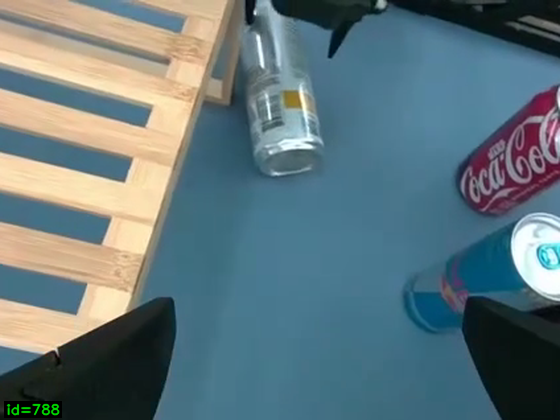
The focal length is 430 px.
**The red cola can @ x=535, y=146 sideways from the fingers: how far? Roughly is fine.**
0.17 m to the right

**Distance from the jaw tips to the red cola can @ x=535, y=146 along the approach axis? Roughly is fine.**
~0.22 m

